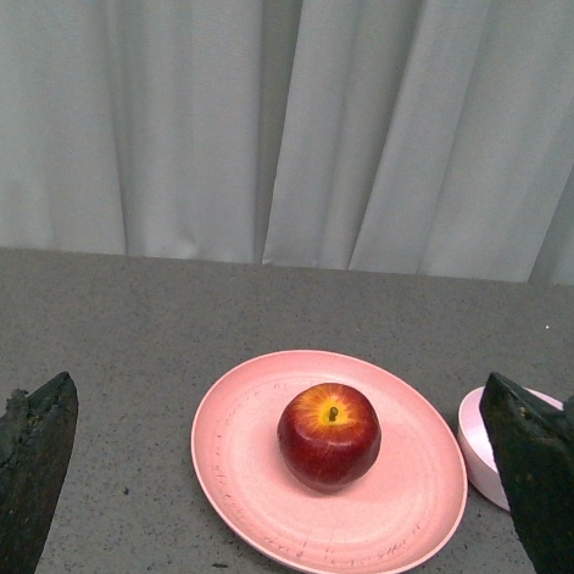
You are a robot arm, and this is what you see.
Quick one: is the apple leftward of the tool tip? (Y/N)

N

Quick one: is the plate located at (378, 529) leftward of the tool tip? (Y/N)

N

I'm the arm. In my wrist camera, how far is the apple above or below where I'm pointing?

20.1 cm down

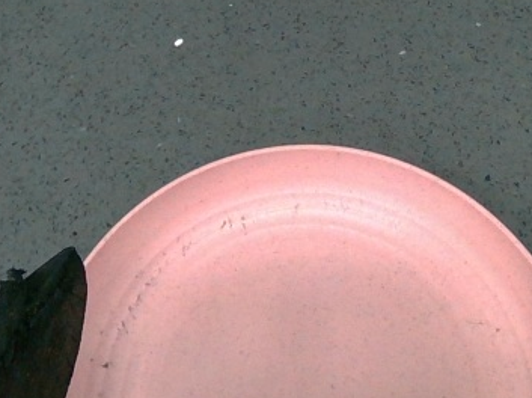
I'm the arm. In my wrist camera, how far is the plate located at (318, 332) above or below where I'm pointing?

13.5 cm down

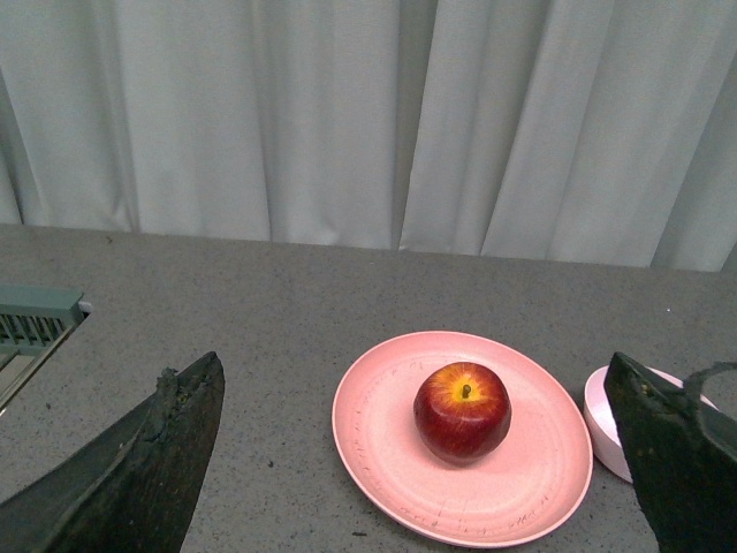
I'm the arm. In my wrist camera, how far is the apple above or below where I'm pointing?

19.9 cm down

